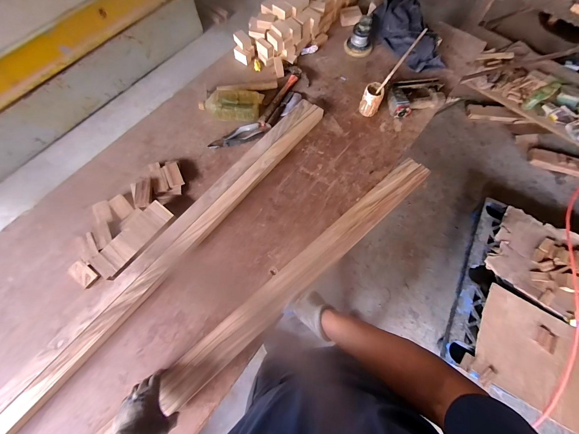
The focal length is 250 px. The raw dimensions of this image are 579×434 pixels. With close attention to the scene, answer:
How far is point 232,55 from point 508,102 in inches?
71.83

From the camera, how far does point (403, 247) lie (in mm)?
1507

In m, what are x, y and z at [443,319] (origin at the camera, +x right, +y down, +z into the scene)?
(0.853, 0.569, 1.358)

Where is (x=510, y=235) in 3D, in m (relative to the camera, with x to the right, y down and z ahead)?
(1.246, 0.104, 1.384)

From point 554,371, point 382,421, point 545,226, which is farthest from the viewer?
point 545,226

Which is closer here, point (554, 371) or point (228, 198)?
point (228, 198)

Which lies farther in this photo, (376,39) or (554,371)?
(554,371)

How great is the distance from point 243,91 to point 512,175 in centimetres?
175.6

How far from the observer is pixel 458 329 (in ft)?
3.961

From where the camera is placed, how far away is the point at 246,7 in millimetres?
2112

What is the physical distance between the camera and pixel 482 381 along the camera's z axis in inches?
44.66

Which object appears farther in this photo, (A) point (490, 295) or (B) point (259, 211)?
(A) point (490, 295)

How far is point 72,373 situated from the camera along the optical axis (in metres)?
0.607

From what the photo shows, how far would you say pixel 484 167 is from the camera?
159.8cm

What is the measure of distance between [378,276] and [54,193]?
1513 millimetres

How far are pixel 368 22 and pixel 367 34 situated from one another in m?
0.038

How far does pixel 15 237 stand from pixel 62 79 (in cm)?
136.3

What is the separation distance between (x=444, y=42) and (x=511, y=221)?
1050 millimetres

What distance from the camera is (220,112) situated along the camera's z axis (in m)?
0.844

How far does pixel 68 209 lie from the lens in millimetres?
774

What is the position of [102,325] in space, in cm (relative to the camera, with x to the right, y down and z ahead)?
(-47.8, 27.9, 62.9)

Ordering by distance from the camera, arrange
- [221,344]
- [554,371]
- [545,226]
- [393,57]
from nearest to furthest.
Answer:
[221,344] < [393,57] < [554,371] < [545,226]

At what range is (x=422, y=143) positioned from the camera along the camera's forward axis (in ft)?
5.312
